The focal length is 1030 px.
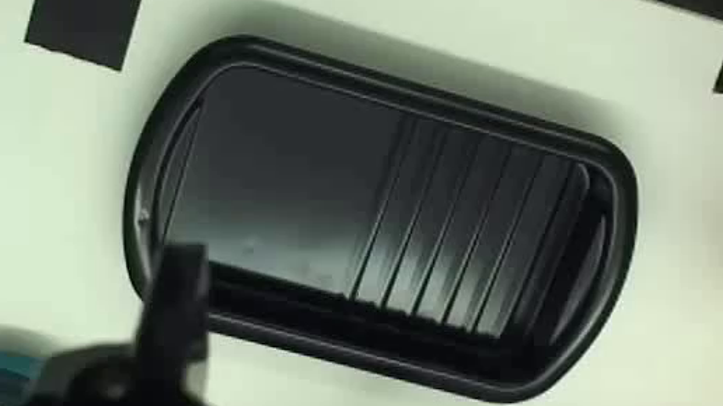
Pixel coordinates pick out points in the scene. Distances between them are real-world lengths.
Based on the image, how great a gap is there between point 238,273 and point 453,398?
5.66 inches

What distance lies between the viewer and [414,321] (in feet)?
1.867

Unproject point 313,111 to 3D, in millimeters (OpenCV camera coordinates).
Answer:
(-25, -47, 520)

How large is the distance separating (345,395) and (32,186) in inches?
8.17

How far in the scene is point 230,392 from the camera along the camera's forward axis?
1.887 feet

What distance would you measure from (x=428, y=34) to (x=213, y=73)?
0.364 ft

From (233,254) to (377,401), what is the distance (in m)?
0.121

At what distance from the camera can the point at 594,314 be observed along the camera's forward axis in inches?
21.46

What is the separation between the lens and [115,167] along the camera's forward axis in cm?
52.3

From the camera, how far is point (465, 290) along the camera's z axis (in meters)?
0.566

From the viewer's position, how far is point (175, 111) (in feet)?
1.606

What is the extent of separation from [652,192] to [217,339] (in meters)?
0.246

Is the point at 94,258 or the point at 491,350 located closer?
the point at 94,258

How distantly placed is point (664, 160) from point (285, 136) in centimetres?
20.1

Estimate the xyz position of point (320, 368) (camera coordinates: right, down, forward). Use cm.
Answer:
(-2.4, 9.2, 57.5)

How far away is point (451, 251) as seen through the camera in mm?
558

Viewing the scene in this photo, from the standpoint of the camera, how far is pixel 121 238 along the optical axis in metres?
0.537

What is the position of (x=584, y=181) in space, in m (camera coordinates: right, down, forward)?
(0.115, -0.012, 0.546)

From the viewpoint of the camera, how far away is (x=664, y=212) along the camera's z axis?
1.860ft
